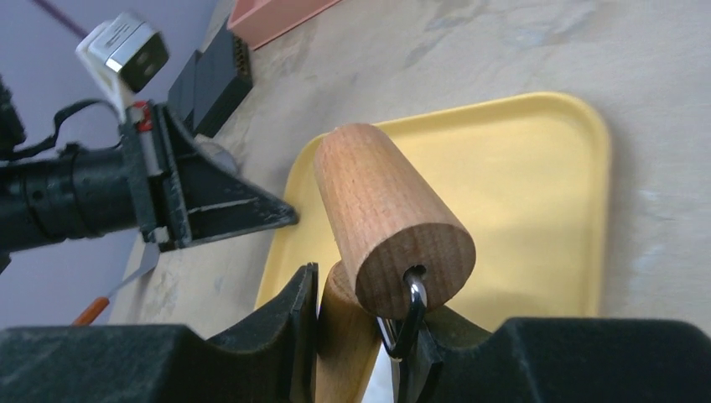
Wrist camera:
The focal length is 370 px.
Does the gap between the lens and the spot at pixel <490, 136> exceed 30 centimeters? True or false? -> False.
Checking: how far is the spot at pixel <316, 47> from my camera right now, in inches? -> 14.2
